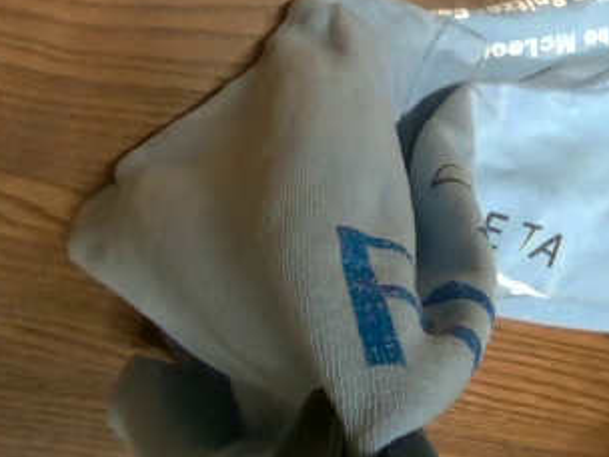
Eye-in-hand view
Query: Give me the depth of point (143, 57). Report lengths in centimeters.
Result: In camera coordinates, point (143, 57) has a depth of 25.5 cm.
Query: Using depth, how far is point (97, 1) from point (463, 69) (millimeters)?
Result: The real-world distance between point (97, 1) and point (463, 69) is approximately 148 mm.
